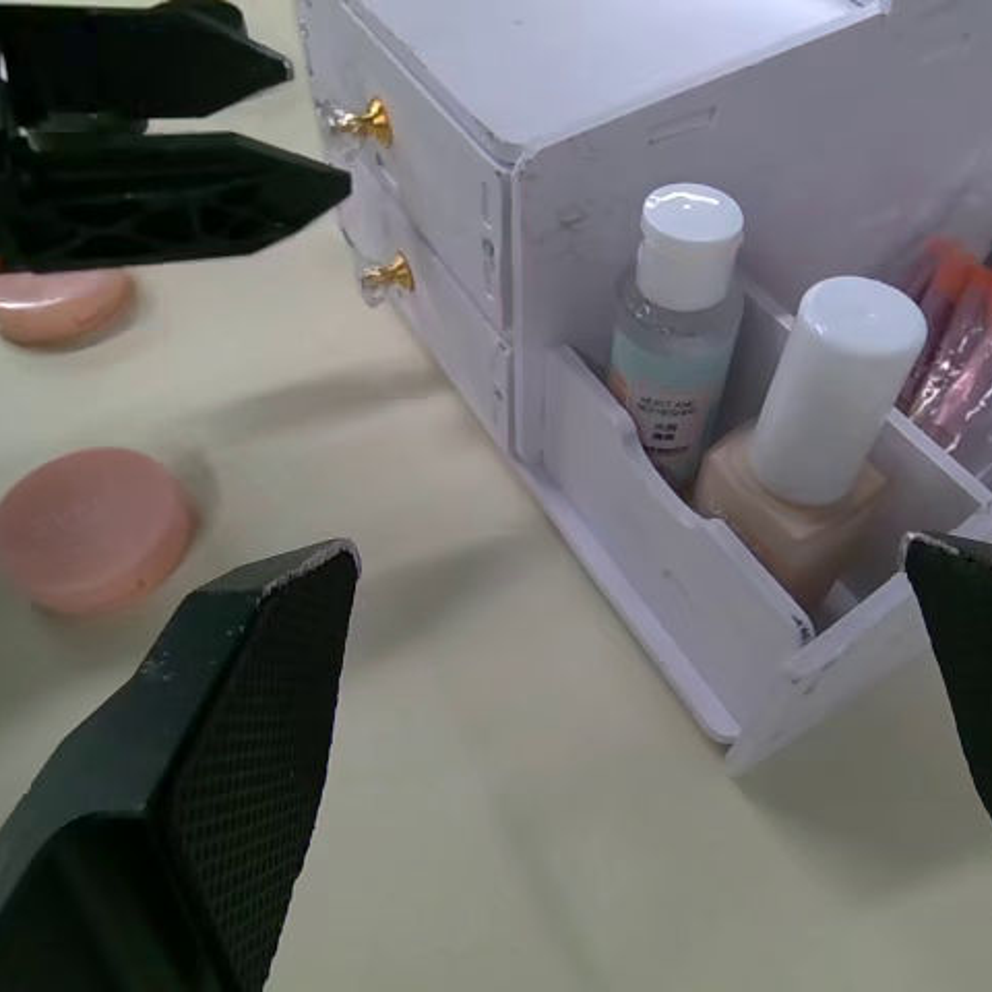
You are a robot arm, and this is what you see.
Q1. How much is the width of the bottles?
A1. 2.8 centimeters

Q2. Guess the length of the bottles.
A2. 6.6 centimeters

